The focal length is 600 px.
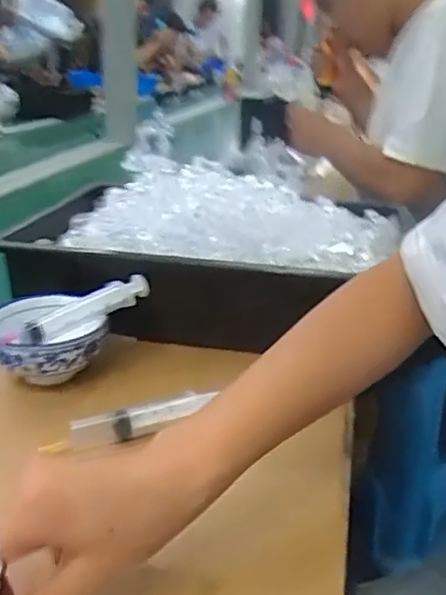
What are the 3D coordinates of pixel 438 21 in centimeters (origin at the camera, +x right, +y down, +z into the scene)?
(31.5, -40.4, 85.0)

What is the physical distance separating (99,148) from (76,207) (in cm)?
85.1

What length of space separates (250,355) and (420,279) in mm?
223

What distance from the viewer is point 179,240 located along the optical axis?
0.564 m

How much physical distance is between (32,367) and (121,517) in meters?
0.220

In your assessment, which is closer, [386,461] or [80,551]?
[80,551]

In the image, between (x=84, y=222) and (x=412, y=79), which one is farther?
(x=412, y=79)

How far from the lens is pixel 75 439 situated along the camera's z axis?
428 mm

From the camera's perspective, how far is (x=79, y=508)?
0.927ft

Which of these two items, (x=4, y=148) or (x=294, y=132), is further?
(x=4, y=148)

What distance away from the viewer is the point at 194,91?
277.3 centimetres

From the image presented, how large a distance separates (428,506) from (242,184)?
2.826 feet

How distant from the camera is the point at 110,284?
51.6cm

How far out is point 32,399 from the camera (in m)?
0.482

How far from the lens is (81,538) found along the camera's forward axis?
0.276m

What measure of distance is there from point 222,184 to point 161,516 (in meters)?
0.378

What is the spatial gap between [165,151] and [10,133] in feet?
2.369

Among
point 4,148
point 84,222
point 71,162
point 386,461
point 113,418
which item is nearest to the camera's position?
point 113,418

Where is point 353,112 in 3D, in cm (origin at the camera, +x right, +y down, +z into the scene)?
(28.2, -40.1, 127.5)

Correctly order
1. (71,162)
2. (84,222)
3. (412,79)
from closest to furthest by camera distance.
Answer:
(84,222) < (412,79) < (71,162)

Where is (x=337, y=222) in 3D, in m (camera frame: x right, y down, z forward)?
(0.115, -0.075, 0.597)

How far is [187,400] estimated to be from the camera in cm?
45.3

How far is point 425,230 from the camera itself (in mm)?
382
